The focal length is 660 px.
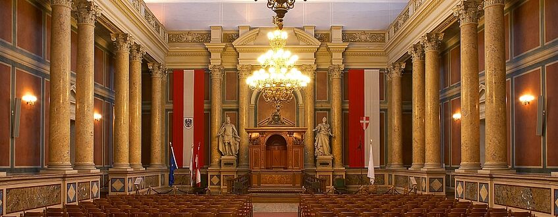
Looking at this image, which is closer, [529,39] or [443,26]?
[529,39]

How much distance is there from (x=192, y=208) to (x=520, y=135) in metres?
10.1

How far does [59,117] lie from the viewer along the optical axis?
56.5 ft

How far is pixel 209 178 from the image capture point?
2980 cm

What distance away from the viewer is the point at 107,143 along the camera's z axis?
26.5m

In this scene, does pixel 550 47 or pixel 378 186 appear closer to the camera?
pixel 550 47

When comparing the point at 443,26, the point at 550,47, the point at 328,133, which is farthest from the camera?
the point at 328,133

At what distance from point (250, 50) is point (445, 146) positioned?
9.92 meters

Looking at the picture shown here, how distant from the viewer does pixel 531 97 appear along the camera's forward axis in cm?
1761

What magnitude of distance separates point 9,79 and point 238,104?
14.4 m

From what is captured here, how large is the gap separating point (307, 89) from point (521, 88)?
13.6 meters

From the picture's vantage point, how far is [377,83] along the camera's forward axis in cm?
3073

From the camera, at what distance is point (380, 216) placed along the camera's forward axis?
10.7m

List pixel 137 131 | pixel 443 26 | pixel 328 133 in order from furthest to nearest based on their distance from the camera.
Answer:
pixel 328 133 > pixel 137 131 > pixel 443 26

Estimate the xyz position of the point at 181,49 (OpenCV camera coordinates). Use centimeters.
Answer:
(-459, -277, 3095)

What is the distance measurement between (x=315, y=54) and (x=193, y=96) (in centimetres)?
604

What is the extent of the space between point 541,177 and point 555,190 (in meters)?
0.51

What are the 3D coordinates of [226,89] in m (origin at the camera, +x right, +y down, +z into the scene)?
(-2.46, -0.92, 31.11)

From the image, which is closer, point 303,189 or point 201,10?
point 303,189

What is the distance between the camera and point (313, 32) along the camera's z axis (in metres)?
30.7

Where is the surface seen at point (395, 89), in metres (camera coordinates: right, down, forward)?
(5.29, -0.85, 29.81)

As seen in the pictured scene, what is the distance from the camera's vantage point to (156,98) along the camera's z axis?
30.0 m

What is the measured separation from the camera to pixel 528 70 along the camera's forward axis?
17.8m
